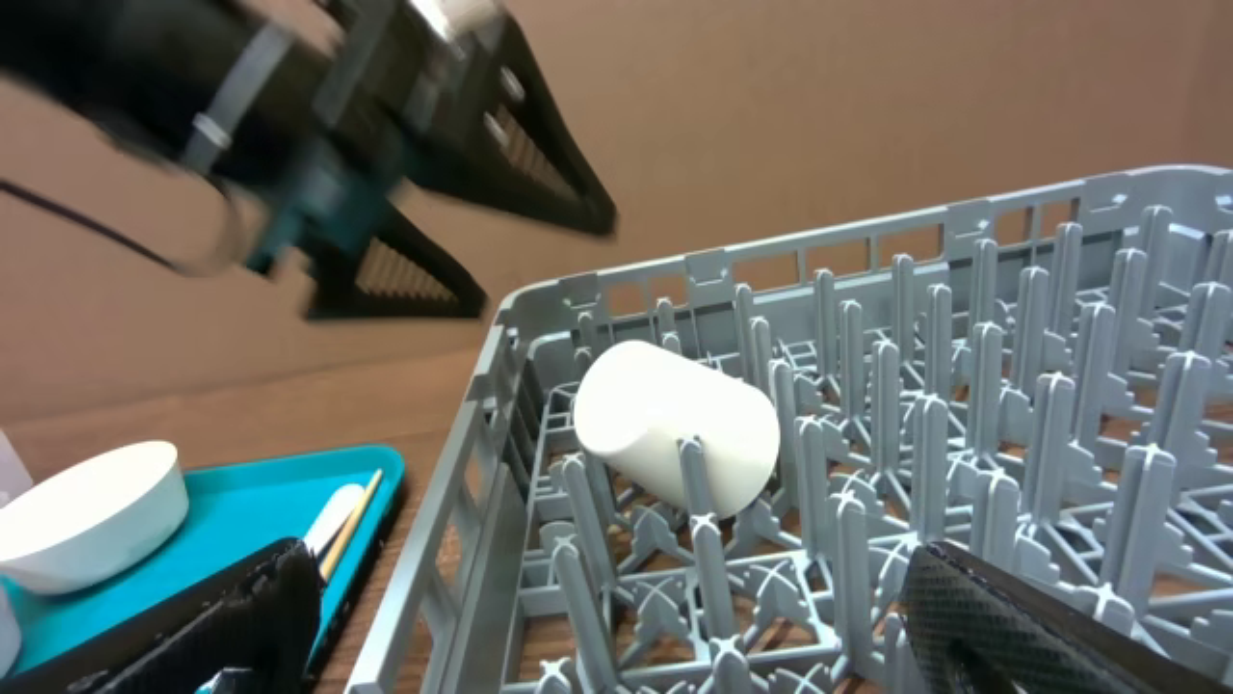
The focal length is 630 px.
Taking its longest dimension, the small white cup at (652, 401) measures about 0.11 meters.
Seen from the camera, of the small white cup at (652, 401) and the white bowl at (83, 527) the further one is the white bowl.
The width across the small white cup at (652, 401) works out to 0.06 meters.
